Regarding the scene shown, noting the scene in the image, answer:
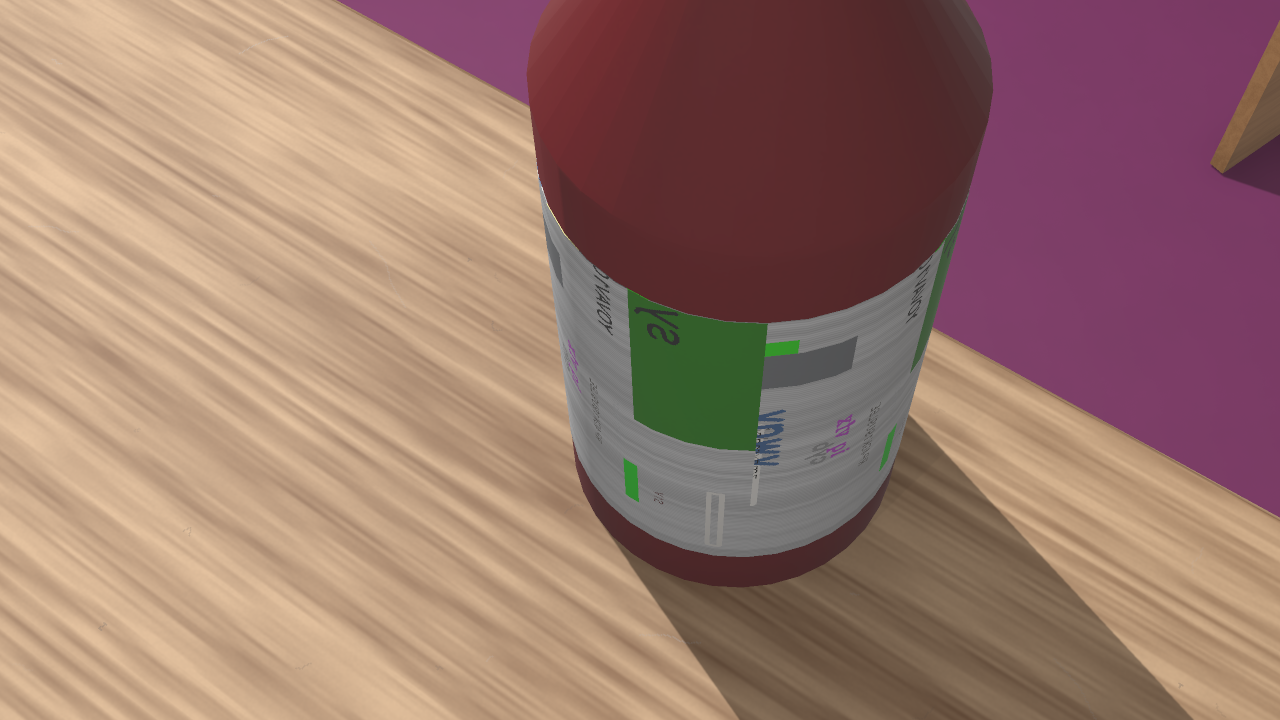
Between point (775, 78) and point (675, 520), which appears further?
point (675, 520)

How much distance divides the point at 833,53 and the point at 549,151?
43 millimetres

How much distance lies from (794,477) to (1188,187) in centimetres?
109.9

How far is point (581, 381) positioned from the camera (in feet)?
0.831

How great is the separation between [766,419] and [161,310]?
158 millimetres

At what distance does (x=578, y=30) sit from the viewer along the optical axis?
19.9 cm

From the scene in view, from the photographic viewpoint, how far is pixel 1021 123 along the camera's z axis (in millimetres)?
1288

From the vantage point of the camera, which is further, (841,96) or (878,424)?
(878,424)

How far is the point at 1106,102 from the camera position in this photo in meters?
1.298

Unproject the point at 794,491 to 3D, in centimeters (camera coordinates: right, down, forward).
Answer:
(2.7, 2.3, 25.7)

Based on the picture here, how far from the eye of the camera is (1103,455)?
0.999 ft

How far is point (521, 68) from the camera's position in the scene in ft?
4.371

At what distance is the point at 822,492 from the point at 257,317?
0.446ft

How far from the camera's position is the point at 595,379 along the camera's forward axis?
24.5 centimetres

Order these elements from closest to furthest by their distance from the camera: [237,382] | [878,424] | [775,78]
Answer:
[775,78] < [878,424] < [237,382]

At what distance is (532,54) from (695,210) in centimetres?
3.8

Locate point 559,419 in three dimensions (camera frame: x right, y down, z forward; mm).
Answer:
(-17, 12, 311)

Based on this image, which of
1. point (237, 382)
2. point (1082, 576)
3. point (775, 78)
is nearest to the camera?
point (775, 78)

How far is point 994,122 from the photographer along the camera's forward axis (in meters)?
1.289

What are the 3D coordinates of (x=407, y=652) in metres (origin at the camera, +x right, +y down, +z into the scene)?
(-0.044, 0.056, 0.286)

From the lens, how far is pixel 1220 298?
3.911 ft

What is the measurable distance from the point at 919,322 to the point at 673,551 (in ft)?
0.250

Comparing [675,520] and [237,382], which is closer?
[675,520]
